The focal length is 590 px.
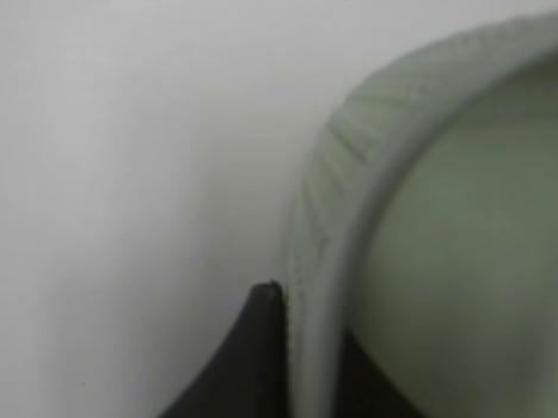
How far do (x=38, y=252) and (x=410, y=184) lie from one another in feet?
0.35

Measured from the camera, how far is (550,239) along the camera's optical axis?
16.8cm

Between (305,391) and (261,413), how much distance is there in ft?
0.07

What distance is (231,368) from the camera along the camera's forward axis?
3.43 inches

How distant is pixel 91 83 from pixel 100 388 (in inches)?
3.56

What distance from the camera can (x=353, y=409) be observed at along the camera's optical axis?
3.05 inches

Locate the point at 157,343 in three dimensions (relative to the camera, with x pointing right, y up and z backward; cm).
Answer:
(-3.7, -4.0, -18.1)

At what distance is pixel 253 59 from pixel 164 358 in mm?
95

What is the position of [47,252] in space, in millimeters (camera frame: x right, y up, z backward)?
(-67, -12, -172)

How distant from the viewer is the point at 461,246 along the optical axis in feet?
0.55

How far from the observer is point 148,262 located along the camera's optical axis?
0.18m

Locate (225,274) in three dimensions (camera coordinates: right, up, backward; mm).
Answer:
(-17, -20, -182)

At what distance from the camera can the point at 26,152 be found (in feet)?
0.55

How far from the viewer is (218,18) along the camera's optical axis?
0.17 m

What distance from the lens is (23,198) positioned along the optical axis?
0.17 metres

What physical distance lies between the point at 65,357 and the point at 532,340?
0.14m

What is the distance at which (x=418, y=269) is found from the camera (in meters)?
0.17

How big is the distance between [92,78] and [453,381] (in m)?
0.14
